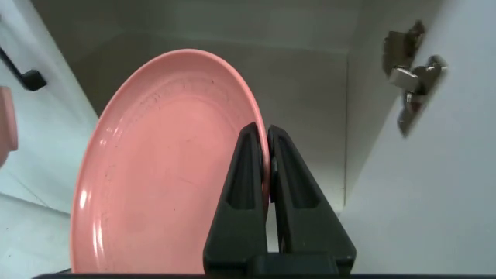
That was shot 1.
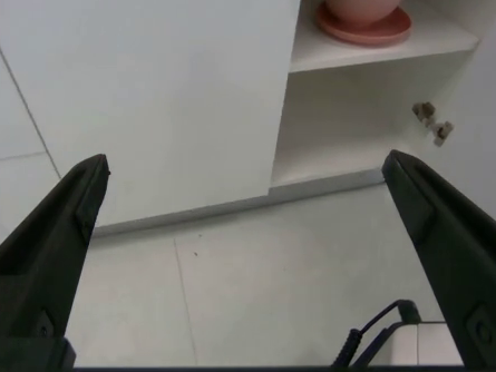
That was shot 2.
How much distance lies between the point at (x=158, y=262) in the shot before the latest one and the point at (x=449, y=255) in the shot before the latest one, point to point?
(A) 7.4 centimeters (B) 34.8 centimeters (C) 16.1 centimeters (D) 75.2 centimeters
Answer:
C
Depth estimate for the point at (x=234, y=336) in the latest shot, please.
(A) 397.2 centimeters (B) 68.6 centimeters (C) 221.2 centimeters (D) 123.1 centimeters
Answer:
B
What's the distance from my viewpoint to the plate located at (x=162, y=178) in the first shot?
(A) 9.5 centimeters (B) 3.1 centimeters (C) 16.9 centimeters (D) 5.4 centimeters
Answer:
C
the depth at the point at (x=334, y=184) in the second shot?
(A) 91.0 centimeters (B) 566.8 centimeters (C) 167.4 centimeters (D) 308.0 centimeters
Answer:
A
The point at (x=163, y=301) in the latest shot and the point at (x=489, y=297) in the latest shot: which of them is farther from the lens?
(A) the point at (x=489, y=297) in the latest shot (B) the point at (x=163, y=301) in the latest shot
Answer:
B
